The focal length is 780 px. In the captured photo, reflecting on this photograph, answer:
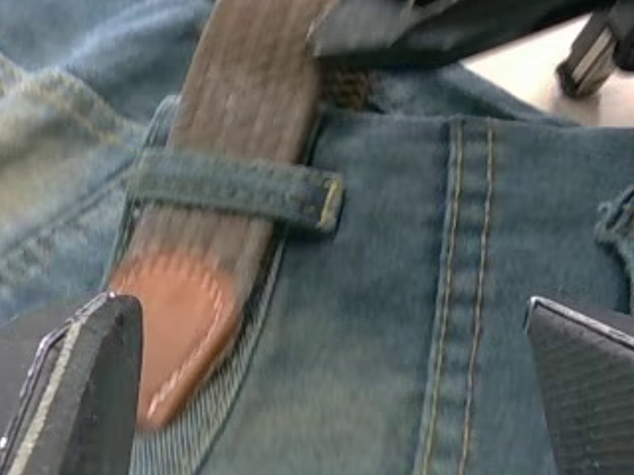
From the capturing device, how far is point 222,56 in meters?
0.221

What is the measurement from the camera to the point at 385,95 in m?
0.242

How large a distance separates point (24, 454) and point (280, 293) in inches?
5.69

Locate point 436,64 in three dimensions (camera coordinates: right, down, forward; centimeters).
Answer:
(2.8, -4.1, 19.5)

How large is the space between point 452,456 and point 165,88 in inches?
6.20

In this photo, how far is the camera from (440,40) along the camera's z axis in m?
0.187

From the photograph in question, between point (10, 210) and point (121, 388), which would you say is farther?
point (10, 210)

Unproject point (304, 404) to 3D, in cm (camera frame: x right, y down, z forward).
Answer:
(-0.3, 4.0, 18.4)

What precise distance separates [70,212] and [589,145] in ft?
0.491

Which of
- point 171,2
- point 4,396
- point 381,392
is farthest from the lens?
point 171,2

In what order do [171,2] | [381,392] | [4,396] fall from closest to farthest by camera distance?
1. [4,396]
2. [381,392]
3. [171,2]

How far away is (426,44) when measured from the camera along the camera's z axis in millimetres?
188

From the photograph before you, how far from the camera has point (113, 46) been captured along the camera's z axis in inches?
11.13

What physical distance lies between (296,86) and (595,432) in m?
0.148

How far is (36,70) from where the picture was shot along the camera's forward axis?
283 millimetres

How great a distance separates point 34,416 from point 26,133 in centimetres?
21.5

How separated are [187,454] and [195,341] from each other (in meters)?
0.029

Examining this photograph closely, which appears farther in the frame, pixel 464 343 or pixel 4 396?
pixel 464 343

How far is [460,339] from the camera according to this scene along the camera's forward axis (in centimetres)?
19.2

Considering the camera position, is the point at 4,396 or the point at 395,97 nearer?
the point at 4,396

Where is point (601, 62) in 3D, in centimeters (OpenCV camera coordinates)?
(7.9, -4.9, 23.0)

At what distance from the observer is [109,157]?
0.812ft

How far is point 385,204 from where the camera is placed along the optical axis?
21.5cm
